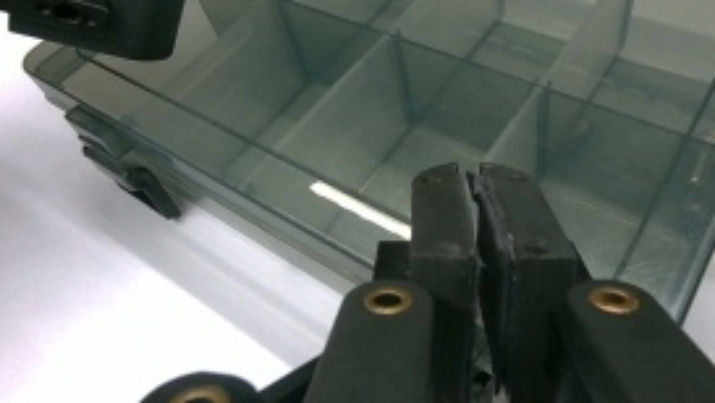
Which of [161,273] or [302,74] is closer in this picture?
[161,273]

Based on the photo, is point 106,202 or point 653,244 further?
point 106,202

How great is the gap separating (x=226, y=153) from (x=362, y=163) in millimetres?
51

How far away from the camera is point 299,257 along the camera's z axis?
17.1 cm

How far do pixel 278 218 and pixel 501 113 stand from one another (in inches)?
2.75

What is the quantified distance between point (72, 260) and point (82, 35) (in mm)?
80

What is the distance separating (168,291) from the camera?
18.3cm

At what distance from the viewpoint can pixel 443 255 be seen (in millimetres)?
71

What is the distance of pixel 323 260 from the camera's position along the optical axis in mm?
131

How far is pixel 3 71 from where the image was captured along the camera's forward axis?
10.62 inches

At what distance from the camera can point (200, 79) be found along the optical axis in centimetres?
18.1

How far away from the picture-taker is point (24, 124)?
245 millimetres

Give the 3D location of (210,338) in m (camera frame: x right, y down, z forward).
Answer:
(-0.041, 0.039, 0.170)

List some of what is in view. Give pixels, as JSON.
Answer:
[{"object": "lid", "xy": [483, 61]}]

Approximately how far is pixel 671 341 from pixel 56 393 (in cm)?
16.8

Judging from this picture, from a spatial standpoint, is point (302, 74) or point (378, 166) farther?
point (302, 74)

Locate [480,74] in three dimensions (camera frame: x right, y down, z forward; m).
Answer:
(0.034, -0.035, 0.152)

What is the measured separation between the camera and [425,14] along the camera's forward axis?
0.578 ft
